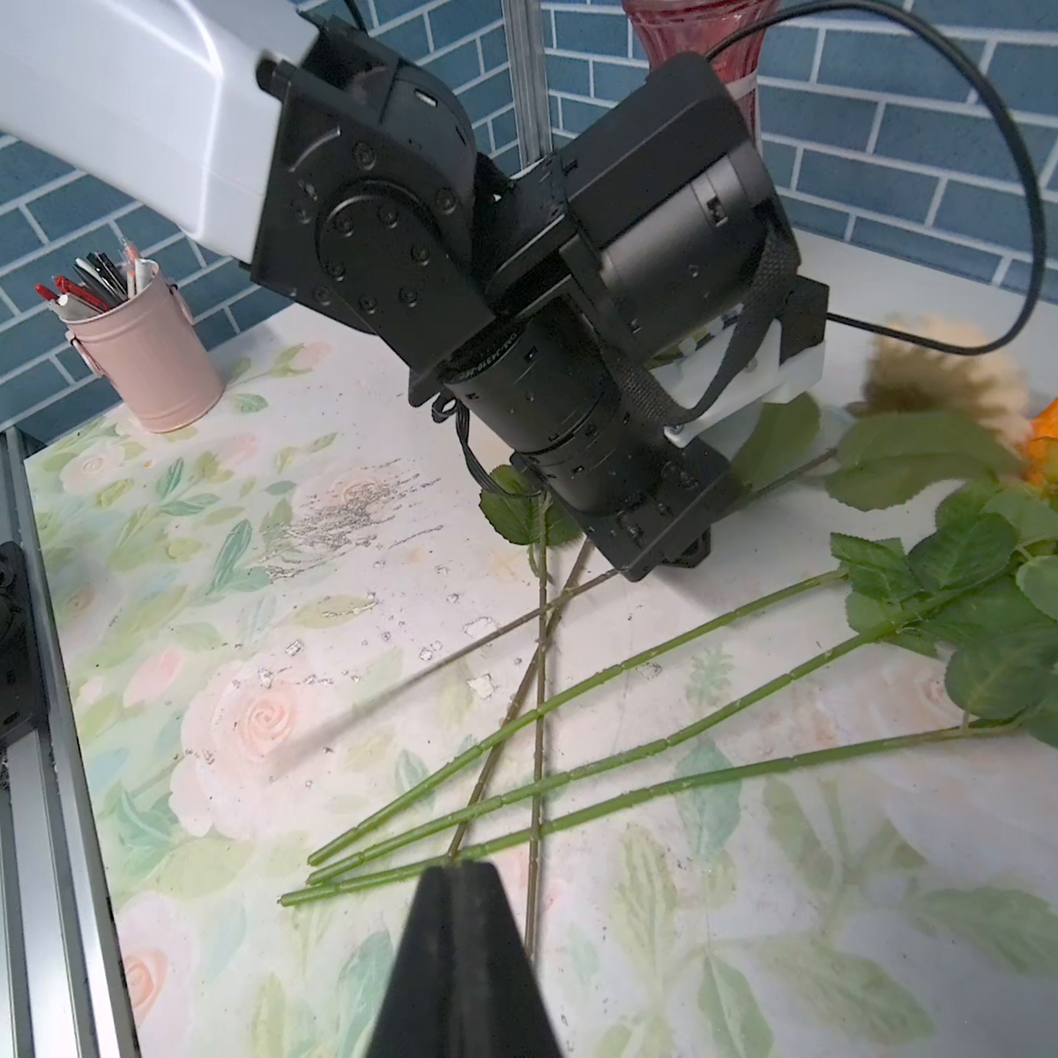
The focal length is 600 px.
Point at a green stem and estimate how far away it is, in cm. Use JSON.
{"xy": [580, 689], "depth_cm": 31.9}
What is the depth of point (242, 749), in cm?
36.0
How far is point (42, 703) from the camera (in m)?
0.411
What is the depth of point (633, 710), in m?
0.320
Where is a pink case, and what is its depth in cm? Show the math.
Position in the image: (139, 346)
Edges: (112, 384), (196, 335)
Apparent size = sqrt((196 - 112)**2 + (384 - 335)**2) = 97 px
True size ~ 8.7 cm
Depth = focal length * true size / apparent size = 600 * 8.7 / 97 = 53.8 cm
